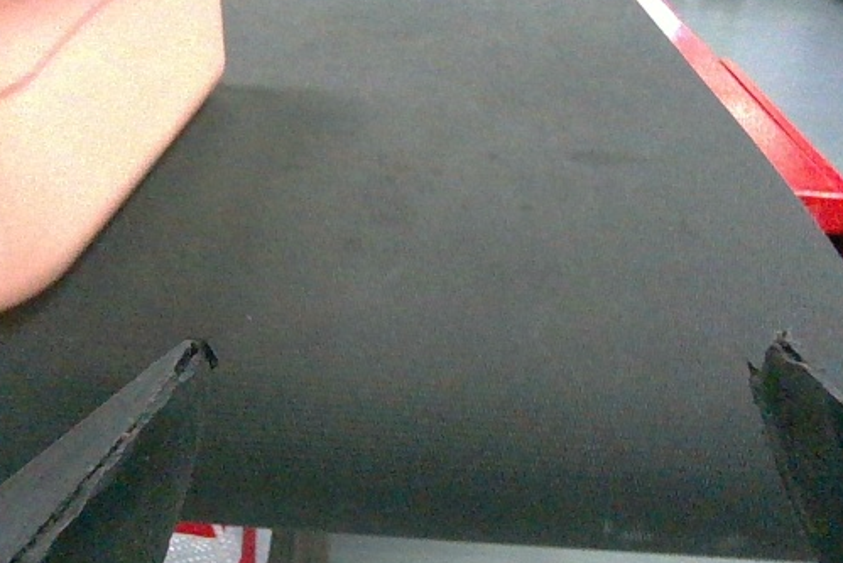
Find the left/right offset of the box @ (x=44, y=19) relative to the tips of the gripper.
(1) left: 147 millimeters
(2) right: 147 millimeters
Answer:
(1)
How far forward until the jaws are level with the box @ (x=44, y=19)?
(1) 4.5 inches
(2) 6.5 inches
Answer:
(2)
